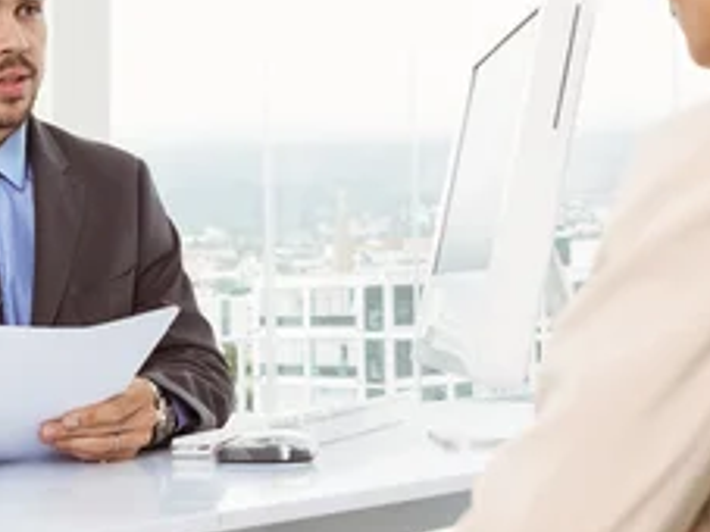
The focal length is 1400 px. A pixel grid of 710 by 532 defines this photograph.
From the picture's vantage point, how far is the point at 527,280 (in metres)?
1.49

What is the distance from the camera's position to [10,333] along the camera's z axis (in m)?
1.36

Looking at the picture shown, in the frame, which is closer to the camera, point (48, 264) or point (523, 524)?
point (523, 524)

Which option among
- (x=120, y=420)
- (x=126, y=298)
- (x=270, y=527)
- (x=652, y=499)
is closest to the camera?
(x=652, y=499)

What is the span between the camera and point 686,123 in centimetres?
81

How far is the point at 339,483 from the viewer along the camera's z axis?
1.40 m

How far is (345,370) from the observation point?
4.01 meters

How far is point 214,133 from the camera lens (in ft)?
12.1

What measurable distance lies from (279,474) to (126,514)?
290mm

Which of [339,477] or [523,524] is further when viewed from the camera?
[339,477]

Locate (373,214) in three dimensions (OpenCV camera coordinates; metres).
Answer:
(0.06, -0.15, 4.11)

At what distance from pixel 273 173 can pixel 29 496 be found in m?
2.47

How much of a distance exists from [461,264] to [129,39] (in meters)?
1.96

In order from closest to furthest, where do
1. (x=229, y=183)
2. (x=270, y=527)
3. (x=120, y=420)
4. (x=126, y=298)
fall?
(x=270, y=527)
(x=120, y=420)
(x=126, y=298)
(x=229, y=183)

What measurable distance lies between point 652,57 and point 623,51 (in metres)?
0.12

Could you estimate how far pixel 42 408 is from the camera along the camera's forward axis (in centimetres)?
156

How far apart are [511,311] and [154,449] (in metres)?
0.51

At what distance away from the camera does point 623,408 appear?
78 cm

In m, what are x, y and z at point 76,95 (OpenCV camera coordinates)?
(-0.61, -0.38, 3.23)

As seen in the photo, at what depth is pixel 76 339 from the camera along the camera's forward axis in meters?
1.41

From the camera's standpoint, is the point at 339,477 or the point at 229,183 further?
the point at 229,183

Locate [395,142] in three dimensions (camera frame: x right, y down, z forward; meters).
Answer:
(0.12, -0.36, 4.15)

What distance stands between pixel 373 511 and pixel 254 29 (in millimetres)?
2516
